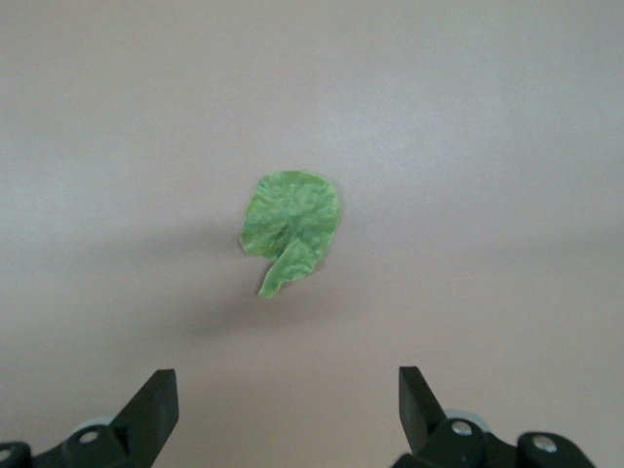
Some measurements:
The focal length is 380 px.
**Question:** Can I get the width of the leaf? In m, please.
**Answer:** around 0.098 m

**Question:** Could you tell me how long the leaf is in the real world? In m, please.
**Answer:** around 0.147 m

**Question:** Where along the depth axis is the leaf, counting from the camera? In m, please.
**Answer:** around 0.420 m

